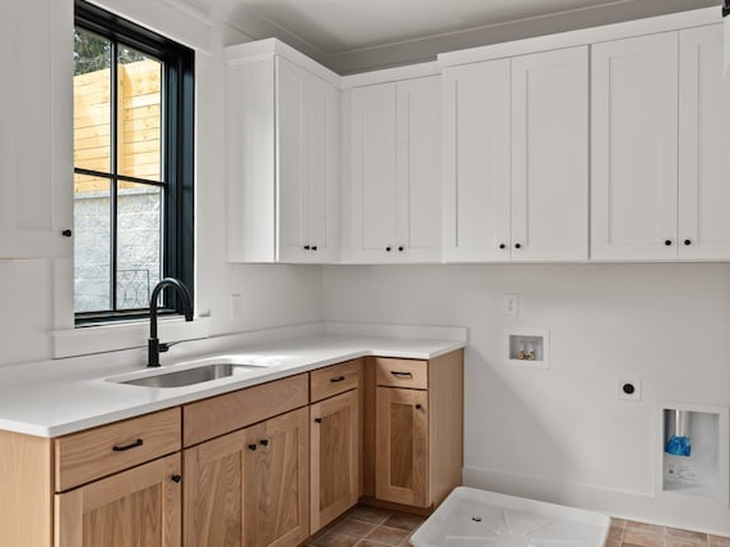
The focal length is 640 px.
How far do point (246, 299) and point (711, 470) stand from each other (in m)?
2.42

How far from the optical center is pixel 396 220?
346cm

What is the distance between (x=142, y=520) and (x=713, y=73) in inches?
109

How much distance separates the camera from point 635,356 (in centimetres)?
318

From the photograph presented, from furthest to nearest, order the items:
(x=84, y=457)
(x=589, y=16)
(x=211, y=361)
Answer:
(x=589, y=16)
(x=211, y=361)
(x=84, y=457)

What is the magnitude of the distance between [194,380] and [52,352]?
0.62m

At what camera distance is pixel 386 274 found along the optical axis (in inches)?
149

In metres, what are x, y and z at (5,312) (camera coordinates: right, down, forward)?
(-1.22, 0.13, 2.14)

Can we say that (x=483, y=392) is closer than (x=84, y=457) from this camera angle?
No

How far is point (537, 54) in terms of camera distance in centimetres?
304

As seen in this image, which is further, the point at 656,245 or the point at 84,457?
the point at 656,245

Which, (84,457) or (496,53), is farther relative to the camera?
(496,53)

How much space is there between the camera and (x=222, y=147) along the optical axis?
3116mm

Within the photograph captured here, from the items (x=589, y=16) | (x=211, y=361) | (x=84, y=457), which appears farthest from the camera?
(x=589, y=16)

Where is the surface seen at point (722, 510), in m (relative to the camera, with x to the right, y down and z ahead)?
(1.66, 1.10, 3.01)

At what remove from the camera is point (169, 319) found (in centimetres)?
285

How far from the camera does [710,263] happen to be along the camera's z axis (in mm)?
3025

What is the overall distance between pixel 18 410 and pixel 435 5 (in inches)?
103

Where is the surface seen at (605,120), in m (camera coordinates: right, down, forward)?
(1.09, -0.69, 2.92)

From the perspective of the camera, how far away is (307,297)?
12.6 feet

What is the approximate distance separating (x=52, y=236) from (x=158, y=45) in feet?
4.23

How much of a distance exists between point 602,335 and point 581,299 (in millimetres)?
203

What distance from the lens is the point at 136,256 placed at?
9.13 feet
